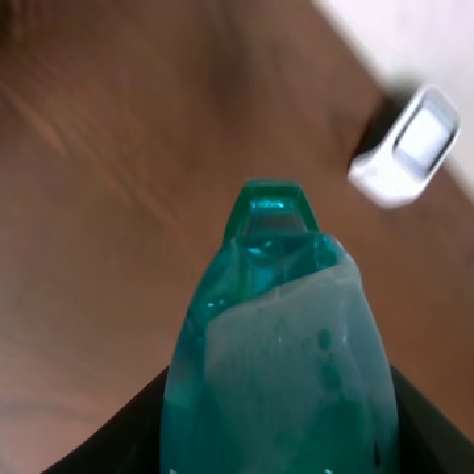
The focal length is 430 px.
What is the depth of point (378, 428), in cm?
7.1
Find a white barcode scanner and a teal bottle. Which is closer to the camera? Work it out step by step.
White barcode scanner: pixel (393, 170), depth ≈ 51.2 cm
Teal bottle: pixel (281, 406), depth ≈ 6.6 cm
Comparison: 6.6 < 51.2
Answer: teal bottle
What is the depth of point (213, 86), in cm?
45.8
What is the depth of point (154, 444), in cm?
7.1
